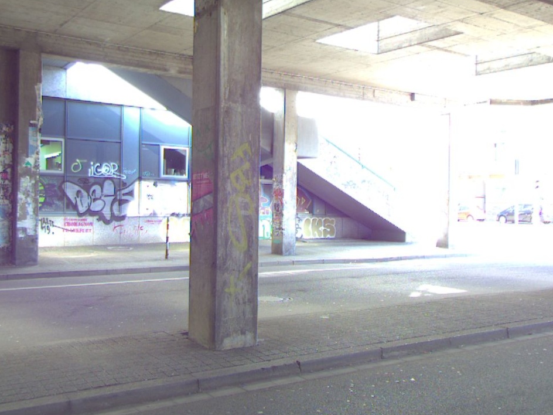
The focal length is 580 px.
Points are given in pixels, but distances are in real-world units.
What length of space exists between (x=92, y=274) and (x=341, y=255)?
7422 millimetres

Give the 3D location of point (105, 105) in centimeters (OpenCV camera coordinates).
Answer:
(-506, -289, 1653)

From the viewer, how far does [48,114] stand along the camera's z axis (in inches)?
611

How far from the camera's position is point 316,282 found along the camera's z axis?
405 inches

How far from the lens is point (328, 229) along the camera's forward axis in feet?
72.3

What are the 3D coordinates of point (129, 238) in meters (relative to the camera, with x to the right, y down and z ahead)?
(-4.47, 0.92, 17.14)

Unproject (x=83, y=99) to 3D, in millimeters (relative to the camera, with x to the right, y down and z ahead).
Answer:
(-5597, -2984, 16171)

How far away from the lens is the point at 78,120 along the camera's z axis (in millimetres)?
16051

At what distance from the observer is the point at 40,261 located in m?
11.8

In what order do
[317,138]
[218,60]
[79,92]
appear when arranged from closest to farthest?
[218,60]
[79,92]
[317,138]

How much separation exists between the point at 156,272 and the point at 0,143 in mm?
4260

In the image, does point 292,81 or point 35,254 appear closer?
point 35,254

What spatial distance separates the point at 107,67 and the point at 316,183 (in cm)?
849

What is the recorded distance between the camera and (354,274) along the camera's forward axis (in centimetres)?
1167

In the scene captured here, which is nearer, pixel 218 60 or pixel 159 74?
pixel 218 60

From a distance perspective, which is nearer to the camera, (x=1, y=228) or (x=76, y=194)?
(x=1, y=228)

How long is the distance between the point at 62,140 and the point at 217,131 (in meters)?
12.1

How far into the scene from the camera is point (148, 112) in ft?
57.1

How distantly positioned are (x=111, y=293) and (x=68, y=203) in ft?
27.2

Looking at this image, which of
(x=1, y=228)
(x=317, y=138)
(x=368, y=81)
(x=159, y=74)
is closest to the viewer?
(x=1, y=228)

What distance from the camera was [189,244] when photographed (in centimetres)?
545

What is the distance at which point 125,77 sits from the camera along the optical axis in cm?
1520

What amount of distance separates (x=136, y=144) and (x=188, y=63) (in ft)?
40.3
